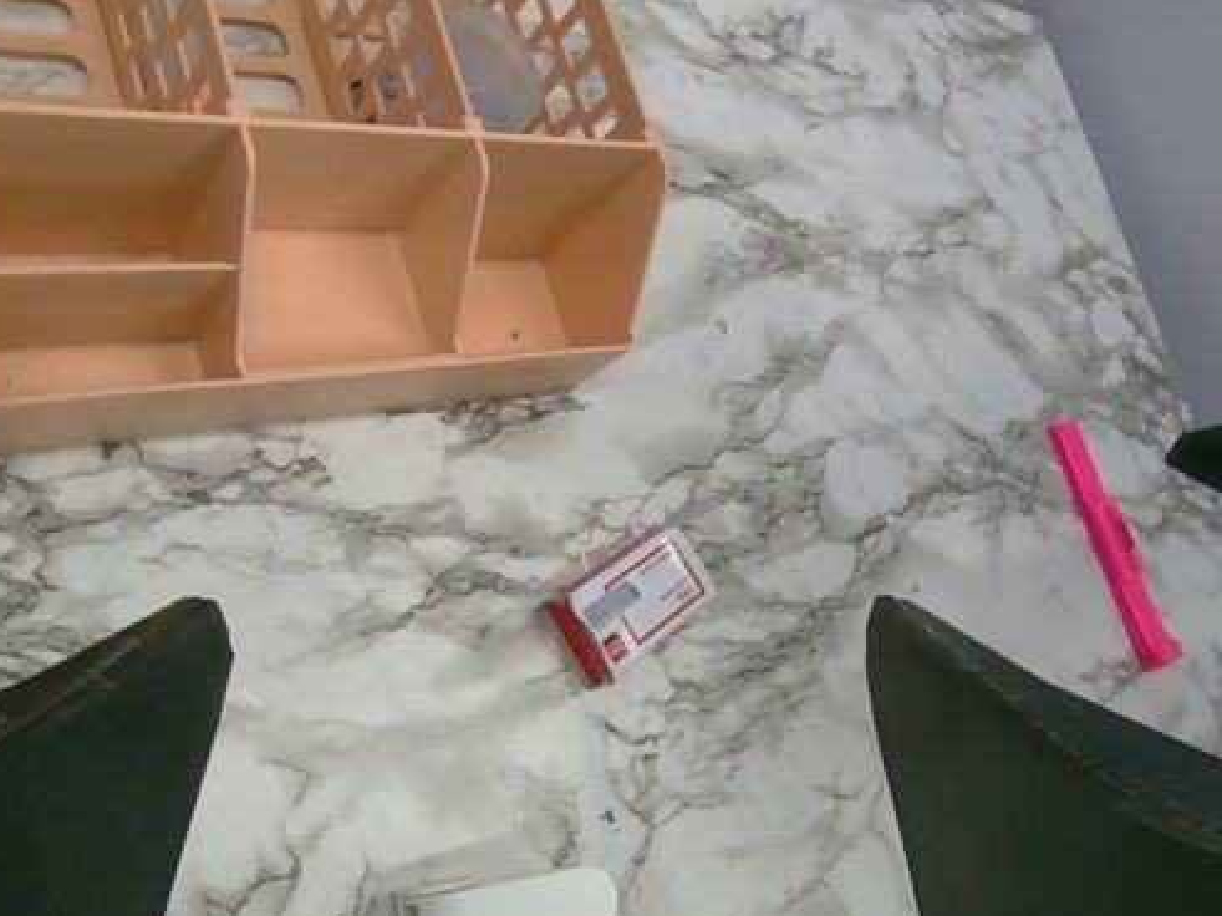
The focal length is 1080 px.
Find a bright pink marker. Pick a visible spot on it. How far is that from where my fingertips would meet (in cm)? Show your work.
Where the fingertips would meet: pixel (542, 622), depth ~ 14.9 cm
Bright pink marker: pixel (1116, 548), depth ~ 65.0 cm
Ahead = object depth - fingertip depth = 65.0 - 14.9 = 50.1 cm
Right of the fingertips ~ 32.3 cm
Down from the fingertips ~ 1.9 cm
Total distance = sqrt(ahead**2 + right**2 + down**2) = sqrt(50.1**2 + 32.3**2 + 1.9**2) = 59.6 cm
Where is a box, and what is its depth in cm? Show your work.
Location: (640, 596)
Edge pixels: (602, 564), (658, 641)
Apparent size = sqrt((658 - 602)**2 + (641 - 564)**2) = 95 px
Real size ~ 3.8 cm
Depth = focal length * real size / apparent size = 1080 * 3.8 / 95 = 43.2 cm
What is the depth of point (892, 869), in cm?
48.0
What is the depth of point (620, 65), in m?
0.409
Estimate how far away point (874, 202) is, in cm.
64.0
